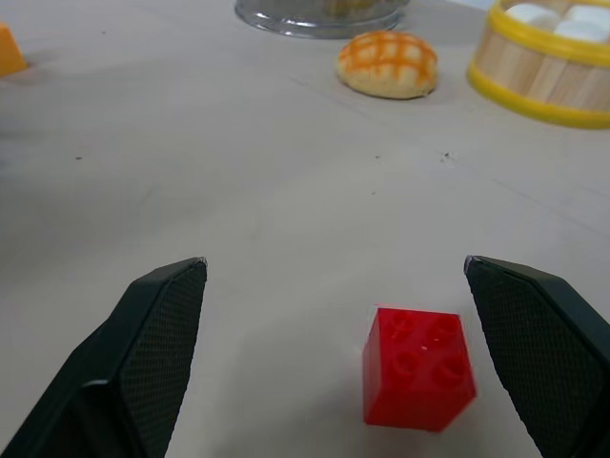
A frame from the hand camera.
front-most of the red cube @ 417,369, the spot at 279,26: The red cube @ 417,369
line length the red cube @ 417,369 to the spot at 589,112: 0.335 m
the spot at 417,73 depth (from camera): 0.340 m
